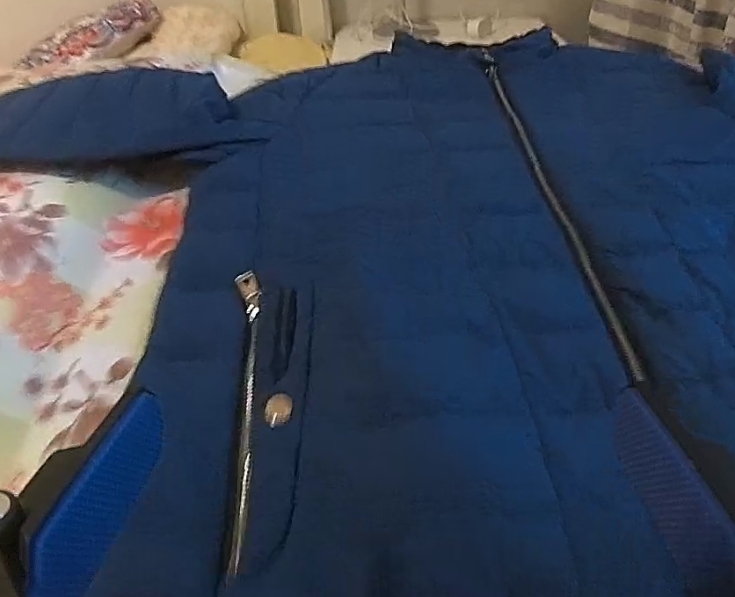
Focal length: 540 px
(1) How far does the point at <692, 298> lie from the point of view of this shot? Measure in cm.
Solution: I'd estimate 26.8cm.
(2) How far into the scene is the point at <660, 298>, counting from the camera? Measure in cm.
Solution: Somewhere near 27.3cm.
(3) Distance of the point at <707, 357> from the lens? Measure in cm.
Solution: It's roughly 24.0cm from the lens.
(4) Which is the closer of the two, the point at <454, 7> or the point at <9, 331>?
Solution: The point at <9, 331> is closer to the camera.
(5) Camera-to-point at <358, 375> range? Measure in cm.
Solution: It's about 26.8cm away.
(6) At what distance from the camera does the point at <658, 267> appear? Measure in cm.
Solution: It's roughly 28.9cm from the lens.
